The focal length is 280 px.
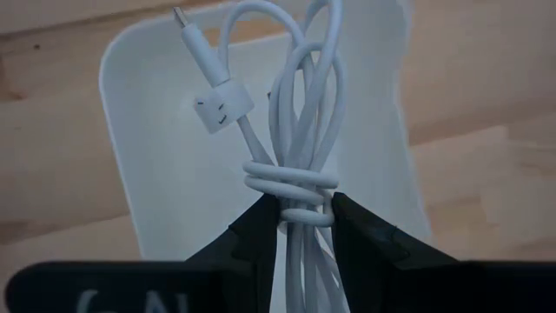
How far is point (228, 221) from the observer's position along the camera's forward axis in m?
0.197

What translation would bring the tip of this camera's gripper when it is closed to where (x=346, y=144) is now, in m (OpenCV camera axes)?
(0.038, -0.030, 0.096)

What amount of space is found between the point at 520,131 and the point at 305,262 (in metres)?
0.223

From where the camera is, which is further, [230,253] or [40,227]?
[40,227]

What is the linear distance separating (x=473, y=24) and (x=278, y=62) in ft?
0.516

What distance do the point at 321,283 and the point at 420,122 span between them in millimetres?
157

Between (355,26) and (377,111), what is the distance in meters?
0.065

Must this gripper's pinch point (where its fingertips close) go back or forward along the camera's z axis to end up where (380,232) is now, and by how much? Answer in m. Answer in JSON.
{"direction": "back", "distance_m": 0.037}

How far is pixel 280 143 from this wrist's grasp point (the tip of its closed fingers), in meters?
0.027

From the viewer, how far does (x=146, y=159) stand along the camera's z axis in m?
0.192

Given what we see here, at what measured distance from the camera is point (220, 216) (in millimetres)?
196

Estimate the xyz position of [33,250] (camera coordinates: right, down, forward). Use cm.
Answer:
(-16.6, 6.1, 18.7)

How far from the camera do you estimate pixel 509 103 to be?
0.219 m

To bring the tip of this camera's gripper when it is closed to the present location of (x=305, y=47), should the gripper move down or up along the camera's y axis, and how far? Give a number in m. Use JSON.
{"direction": "up", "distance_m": 0.063}

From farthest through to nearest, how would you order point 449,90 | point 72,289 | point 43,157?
point 449,90 → point 43,157 → point 72,289

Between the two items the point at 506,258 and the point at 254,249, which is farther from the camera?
the point at 506,258

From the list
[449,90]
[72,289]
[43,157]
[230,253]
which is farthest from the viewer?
[449,90]

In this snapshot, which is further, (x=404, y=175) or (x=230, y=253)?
(x=404, y=175)

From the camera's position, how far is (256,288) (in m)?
0.062

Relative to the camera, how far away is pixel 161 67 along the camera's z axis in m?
0.193

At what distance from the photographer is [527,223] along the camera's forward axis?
0.722 feet

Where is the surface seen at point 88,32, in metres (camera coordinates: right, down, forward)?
(-0.131, -0.087, 0.191)

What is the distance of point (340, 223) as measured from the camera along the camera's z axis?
0.088 m

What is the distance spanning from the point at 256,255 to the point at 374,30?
0.203m

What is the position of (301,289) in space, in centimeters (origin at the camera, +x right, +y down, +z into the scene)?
(0.8, 4.8, 10.4)

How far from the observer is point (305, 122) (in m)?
0.105

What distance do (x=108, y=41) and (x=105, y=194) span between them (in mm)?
105
